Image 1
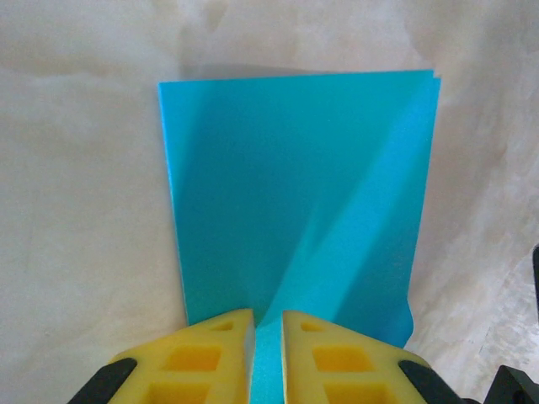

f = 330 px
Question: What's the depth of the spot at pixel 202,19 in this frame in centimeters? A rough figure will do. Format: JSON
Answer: {"estimate_cm": 6}

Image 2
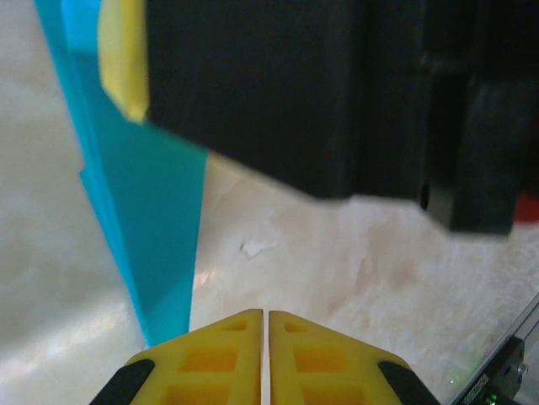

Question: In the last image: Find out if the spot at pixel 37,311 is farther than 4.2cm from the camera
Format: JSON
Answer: {"estimate": true}

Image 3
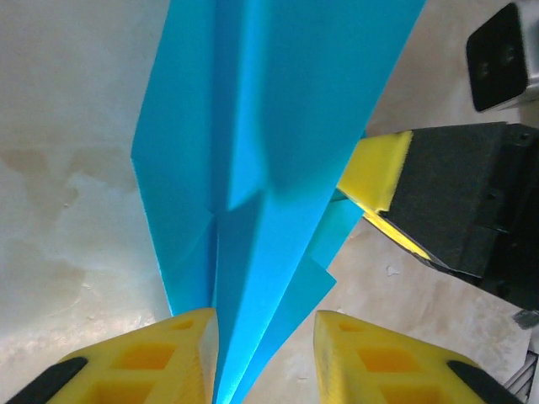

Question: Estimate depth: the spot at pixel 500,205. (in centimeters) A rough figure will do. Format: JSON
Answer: {"estimate_cm": 13}

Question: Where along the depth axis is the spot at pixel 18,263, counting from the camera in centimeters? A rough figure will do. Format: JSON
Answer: {"estimate_cm": 10}

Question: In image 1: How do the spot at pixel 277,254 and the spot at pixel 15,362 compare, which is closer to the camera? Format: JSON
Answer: {"estimate": "spot at pixel 15,362"}

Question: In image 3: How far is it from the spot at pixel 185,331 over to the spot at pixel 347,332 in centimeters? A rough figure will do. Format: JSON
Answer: {"estimate_cm": 4}

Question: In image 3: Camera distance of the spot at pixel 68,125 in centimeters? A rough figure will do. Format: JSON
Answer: {"estimate_cm": 10}

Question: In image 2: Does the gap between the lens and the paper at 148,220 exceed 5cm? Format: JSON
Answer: {"estimate": true}

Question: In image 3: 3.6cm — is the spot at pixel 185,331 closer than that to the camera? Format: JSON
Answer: {"estimate": false}

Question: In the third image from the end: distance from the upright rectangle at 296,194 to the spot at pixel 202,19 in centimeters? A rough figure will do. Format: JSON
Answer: {"estimate_cm": 5}

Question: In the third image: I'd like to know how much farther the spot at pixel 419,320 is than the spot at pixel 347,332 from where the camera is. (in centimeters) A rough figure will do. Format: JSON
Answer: {"estimate_cm": 19}

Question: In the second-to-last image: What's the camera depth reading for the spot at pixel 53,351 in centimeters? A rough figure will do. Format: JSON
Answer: {"estimate_cm": 10}

